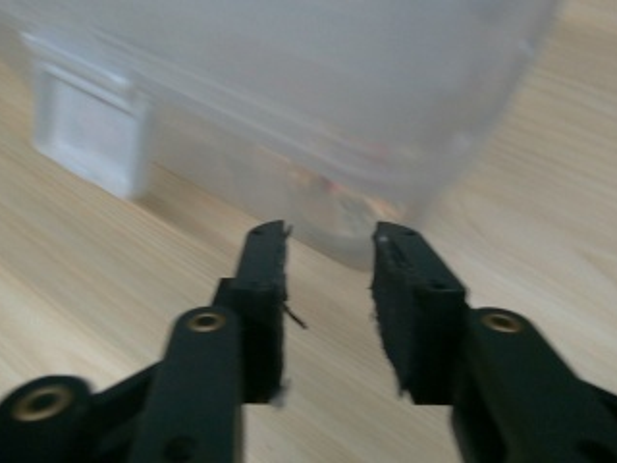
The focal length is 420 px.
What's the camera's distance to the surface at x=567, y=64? Approximately 290 millimetres.
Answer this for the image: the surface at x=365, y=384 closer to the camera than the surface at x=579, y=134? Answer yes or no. Yes.
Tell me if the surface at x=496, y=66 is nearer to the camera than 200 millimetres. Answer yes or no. No.
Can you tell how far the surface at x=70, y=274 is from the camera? 234 millimetres, roughly.
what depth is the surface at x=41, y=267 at The surface at x=41, y=267 sits about 237 millimetres away.
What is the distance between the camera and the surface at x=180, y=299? The camera is 226 millimetres from the surface at x=180, y=299.
